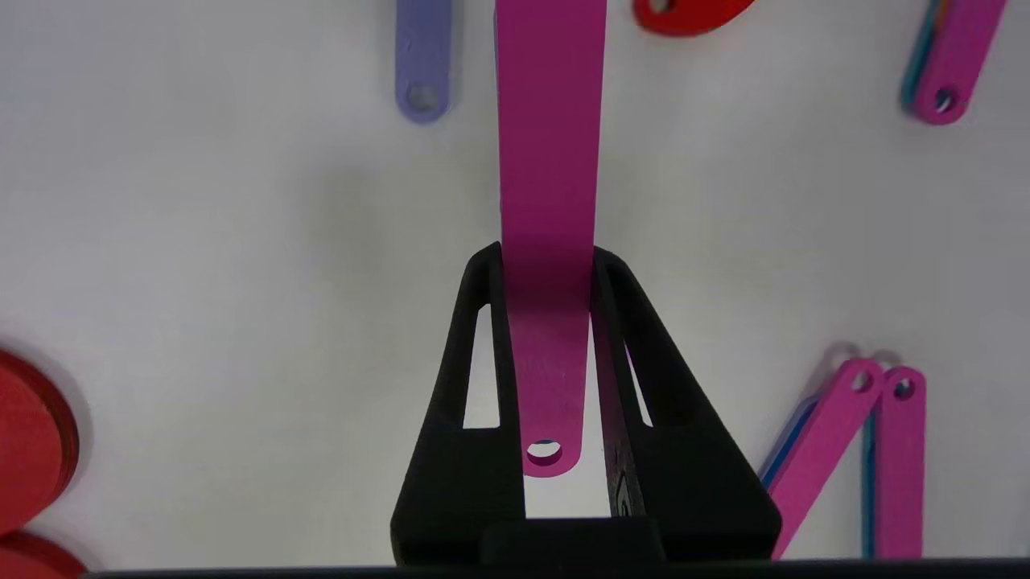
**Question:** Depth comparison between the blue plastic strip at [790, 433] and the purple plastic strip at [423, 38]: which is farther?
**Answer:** The blue plastic strip.

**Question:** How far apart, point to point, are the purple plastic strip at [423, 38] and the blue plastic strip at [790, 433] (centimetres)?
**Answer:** About 21.0 cm.

